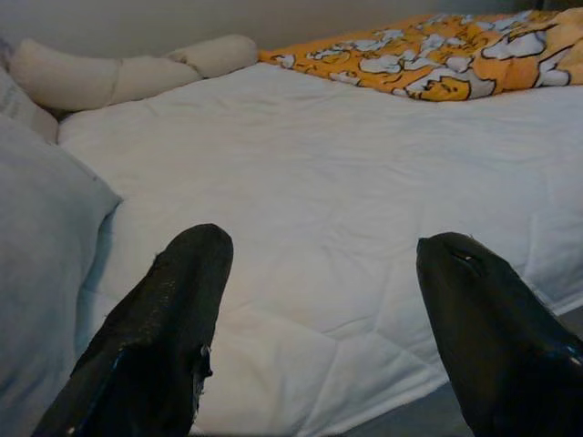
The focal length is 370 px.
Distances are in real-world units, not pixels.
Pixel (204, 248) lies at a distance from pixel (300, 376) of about 28 cm.
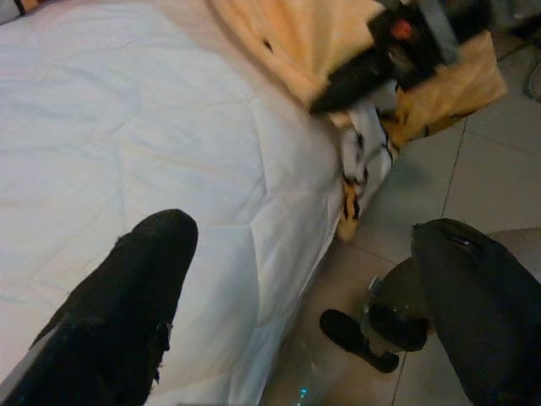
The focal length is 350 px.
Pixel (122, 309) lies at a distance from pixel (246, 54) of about 33 cm.
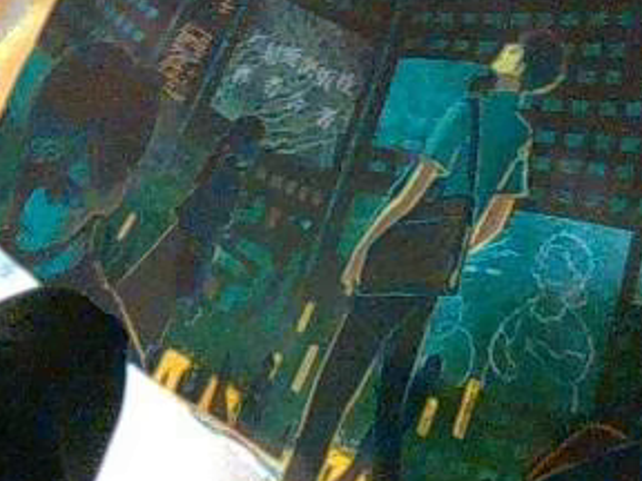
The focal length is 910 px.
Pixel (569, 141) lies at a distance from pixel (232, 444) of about 7 cm.
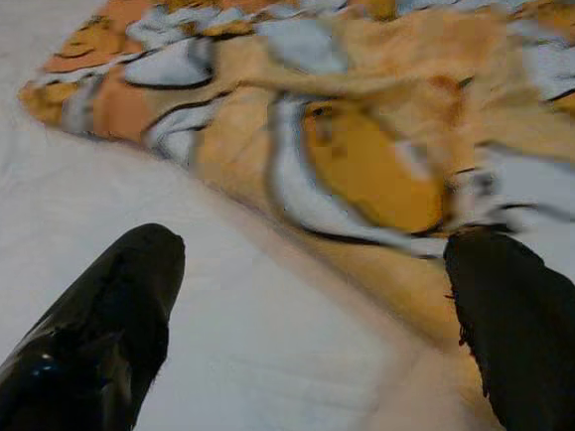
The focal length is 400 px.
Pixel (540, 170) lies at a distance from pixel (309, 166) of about 16 cm.
